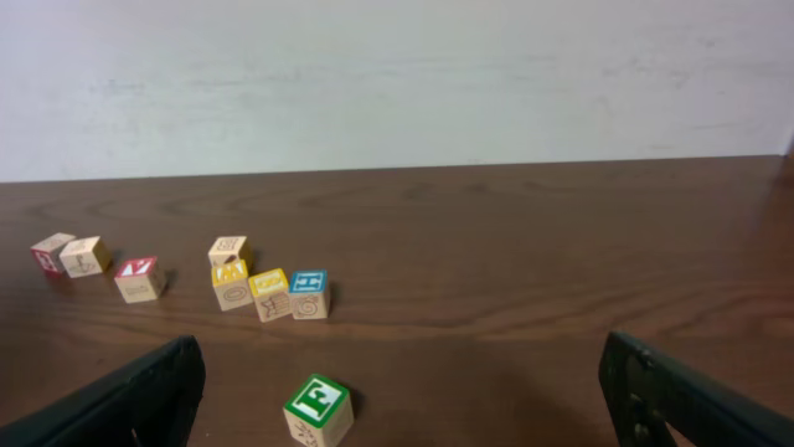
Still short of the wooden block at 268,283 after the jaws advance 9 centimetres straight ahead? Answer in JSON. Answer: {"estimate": true}
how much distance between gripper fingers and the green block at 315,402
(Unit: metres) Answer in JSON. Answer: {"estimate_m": 0.171}
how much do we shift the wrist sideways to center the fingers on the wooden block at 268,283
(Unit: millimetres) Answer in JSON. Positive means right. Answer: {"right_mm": -107}
